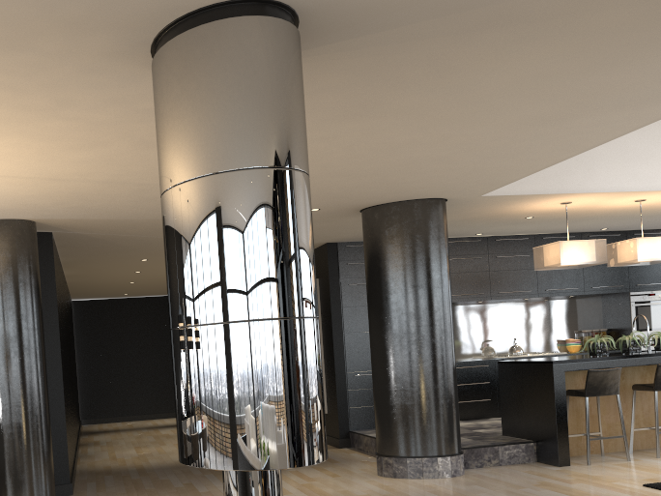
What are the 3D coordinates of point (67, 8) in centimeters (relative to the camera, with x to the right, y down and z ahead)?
(-102, -92, 340)

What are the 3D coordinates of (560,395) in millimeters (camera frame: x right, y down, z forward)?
(2311, 1486, 8620)

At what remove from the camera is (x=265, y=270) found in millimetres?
3352

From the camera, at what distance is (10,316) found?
7679 millimetres

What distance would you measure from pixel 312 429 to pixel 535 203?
658cm

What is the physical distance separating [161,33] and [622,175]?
654 cm

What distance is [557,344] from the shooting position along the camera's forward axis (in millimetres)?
12917

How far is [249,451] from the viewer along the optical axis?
10.8 ft

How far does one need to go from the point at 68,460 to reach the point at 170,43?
606cm

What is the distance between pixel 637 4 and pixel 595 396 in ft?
20.5

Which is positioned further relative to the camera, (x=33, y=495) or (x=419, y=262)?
(x=419, y=262)

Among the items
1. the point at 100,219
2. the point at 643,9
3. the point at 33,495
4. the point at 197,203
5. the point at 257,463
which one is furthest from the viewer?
the point at 100,219

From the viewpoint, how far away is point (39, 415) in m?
7.70

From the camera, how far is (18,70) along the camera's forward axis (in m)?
4.01

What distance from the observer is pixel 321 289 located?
11.8m

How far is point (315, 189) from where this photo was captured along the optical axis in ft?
25.0

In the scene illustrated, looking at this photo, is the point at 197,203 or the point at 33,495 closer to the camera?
the point at 197,203

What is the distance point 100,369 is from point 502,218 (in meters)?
10.9

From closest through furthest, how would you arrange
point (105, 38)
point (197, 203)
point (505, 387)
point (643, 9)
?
point (197, 203), point (105, 38), point (643, 9), point (505, 387)

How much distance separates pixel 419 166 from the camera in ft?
22.9

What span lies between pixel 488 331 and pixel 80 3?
10.1 m

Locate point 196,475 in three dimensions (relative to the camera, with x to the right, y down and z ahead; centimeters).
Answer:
(-151, 256, 938)
